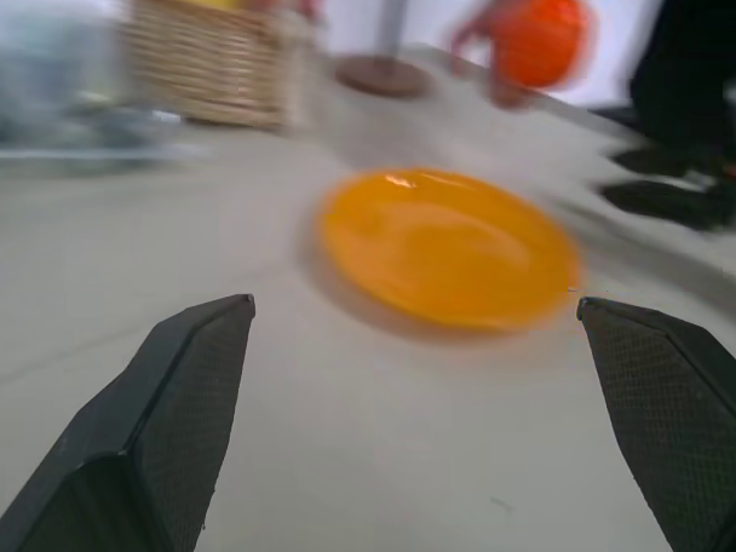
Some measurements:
Query: distance camera pixel (3, 118)
Result: around 339 mm
Query: What's the distance from my viewpoint to pixel (407, 202)?
Result: around 407 mm
Query: Compute the depth of pixel (688, 479) in camera coordinates.
Result: around 67 mm
Query: Checking: how far is pixel (574, 3) from my camera right now?
Result: around 339 mm
